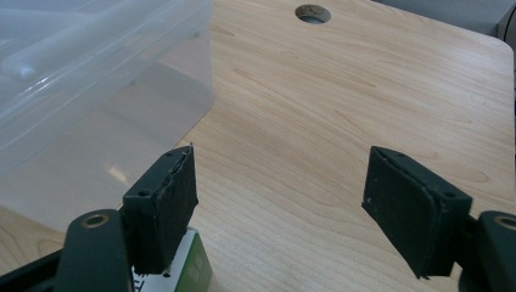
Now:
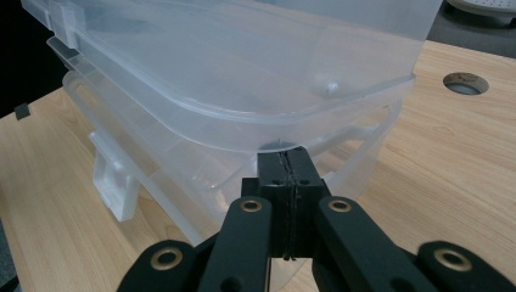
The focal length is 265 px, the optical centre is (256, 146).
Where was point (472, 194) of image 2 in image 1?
[305, 106]
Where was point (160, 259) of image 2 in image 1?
on the gripper
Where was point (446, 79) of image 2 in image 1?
[298, 11]
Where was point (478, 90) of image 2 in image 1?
[323, 21]
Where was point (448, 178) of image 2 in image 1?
[287, 95]
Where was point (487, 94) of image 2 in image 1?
[329, 23]
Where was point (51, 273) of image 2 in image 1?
out of view
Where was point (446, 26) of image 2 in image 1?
out of view
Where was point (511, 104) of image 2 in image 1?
[345, 31]
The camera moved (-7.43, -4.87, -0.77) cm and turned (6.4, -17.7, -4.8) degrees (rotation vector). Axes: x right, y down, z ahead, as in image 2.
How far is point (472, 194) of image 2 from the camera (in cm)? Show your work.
Match in image 1: (305, 106)
Lens distortion: small
Corrected for the turn = (305, 106) rotated by (-6.4, 17.7, 4.8) degrees = (399, 142)
Disparity in x = 399 − 472 = -73 px
Pixels from centre = 399 − 256 = 143 px
Depth = (focal length × move right − pixels from centre × move ahead) ÷ disparity = (265 × (-7.43) − 143 × (-0.77)) ÷ (-73) = (-1968.95 − (-110.11)) ÷ (-73) = -1858.84 ÷ (-73) = 25.5 cm
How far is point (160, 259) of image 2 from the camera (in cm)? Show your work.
Match in image 1: it moves with the camera, so can't triangulate
Estimated depth ≈ 5.7 cm
